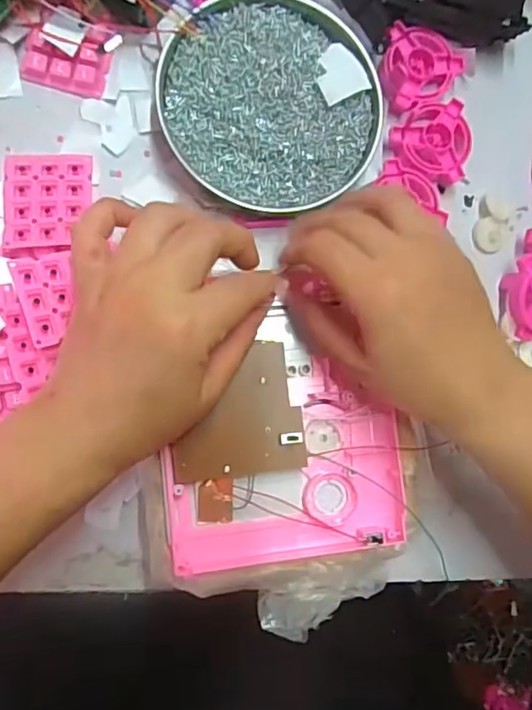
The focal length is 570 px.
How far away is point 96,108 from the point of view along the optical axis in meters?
0.36

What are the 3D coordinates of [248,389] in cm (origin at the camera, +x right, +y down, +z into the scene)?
(-1.0, 2.0, 32.2)

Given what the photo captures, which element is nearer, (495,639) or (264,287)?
(264,287)

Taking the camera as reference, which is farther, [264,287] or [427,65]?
[427,65]

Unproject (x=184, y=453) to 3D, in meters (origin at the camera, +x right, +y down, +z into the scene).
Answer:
(-0.045, 0.055, 0.312)

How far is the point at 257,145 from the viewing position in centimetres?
36.4

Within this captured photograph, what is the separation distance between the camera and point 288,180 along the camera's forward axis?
366mm

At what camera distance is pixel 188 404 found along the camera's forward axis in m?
0.27

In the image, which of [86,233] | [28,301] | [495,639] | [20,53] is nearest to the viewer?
[86,233]

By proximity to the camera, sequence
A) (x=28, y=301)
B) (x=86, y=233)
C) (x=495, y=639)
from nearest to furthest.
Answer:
(x=86, y=233), (x=28, y=301), (x=495, y=639)

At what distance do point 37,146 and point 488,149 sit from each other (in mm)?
296

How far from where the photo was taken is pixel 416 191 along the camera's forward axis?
36.9cm

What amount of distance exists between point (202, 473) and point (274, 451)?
42mm

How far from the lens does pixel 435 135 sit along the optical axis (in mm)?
375

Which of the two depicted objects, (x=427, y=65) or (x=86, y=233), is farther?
(x=427, y=65)

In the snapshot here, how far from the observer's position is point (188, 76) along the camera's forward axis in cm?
35.4

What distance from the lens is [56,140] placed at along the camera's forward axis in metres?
0.36

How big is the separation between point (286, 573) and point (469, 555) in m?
0.13

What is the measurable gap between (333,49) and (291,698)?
17.52 inches

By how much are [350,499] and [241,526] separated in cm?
6.5

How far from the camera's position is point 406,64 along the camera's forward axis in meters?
0.37

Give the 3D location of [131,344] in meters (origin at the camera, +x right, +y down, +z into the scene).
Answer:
(-0.059, -0.004, 0.249)

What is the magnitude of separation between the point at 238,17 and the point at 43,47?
0.12 metres
